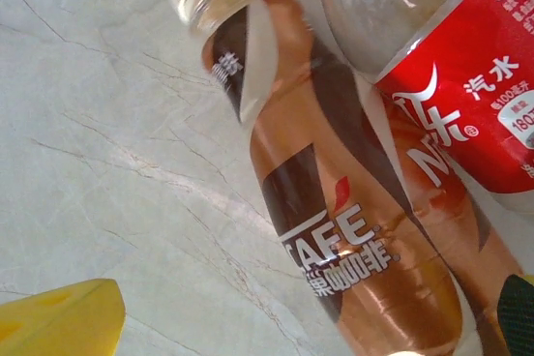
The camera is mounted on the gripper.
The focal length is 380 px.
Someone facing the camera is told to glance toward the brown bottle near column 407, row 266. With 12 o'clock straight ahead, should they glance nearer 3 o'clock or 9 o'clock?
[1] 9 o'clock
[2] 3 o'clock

[1]

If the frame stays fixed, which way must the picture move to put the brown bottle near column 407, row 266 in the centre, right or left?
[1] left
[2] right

[1]

